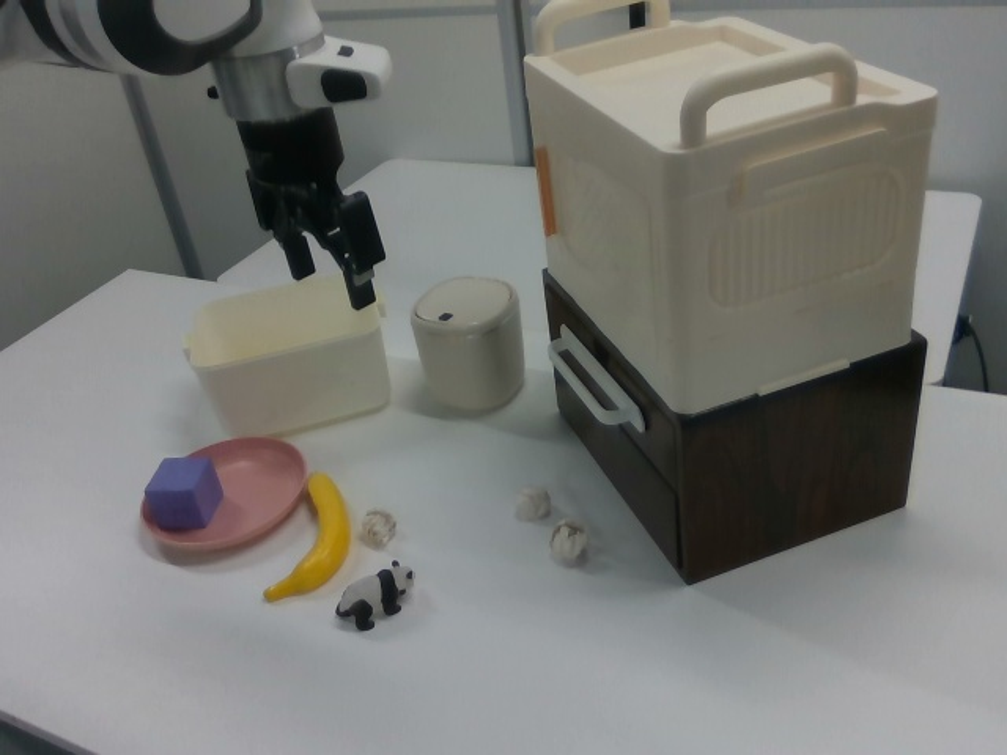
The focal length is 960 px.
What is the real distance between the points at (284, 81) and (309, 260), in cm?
20.2
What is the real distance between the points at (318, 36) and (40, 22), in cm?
18.6
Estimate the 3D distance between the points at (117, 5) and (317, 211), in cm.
22.2
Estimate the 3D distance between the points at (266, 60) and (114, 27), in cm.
11.7
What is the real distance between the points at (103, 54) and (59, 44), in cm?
4.8
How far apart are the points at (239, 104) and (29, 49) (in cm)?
14.2
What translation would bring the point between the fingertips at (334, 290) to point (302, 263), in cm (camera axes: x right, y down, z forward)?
-3.2, -2.6, 2.1
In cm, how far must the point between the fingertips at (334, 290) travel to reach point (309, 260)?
4.7
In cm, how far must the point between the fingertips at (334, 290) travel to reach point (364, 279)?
6.1
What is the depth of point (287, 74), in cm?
69.0
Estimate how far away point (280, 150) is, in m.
0.724
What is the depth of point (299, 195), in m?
0.771
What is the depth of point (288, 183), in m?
0.739
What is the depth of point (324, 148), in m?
0.739
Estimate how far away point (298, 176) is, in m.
0.737
